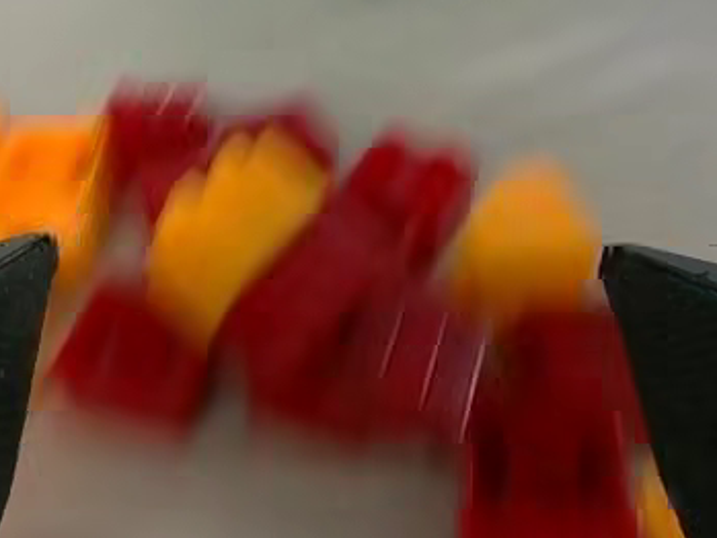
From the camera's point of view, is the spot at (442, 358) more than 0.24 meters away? No
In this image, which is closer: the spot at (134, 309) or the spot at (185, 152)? spot at (134, 309)
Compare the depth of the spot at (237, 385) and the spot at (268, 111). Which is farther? spot at (268, 111)
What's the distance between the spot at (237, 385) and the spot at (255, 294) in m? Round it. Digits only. 0.02
